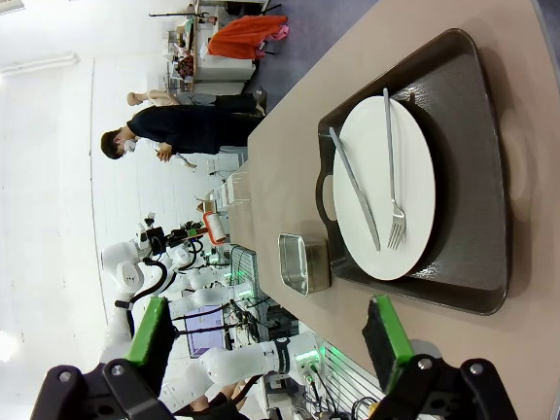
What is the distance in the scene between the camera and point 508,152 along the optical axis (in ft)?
0.952

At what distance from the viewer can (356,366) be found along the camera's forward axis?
0.926 m

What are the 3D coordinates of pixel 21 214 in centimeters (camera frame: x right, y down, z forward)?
(-305.0, 4.8, 338.7)

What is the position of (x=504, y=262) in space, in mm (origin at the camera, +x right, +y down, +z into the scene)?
(209, 48, 280)

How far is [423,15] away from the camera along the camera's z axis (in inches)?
14.71

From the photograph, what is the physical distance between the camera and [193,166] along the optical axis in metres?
3.852

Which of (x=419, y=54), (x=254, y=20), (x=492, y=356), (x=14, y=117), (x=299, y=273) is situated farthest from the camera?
(x=14, y=117)

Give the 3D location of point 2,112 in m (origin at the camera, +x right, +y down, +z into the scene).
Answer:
(-3.416, -1.211, 3.263)

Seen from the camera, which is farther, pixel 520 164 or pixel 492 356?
pixel 492 356

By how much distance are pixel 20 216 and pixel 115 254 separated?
11.223ft

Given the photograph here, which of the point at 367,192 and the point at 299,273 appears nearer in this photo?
the point at 367,192

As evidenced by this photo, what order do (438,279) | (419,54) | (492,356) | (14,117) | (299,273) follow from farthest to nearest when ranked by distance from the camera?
(14,117)
(299,273)
(438,279)
(419,54)
(492,356)

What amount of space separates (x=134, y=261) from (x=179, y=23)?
359.8cm

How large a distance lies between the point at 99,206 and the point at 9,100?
1.872 m

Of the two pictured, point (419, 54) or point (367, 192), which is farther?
point (367, 192)

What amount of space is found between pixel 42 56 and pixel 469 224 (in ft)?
15.711

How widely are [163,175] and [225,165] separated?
745 mm

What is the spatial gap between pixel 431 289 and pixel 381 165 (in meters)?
0.184

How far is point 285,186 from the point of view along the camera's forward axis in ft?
3.150

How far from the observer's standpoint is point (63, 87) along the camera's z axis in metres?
3.547

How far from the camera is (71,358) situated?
3.549 meters

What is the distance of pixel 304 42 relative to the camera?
2.740 m

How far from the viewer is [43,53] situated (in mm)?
3355
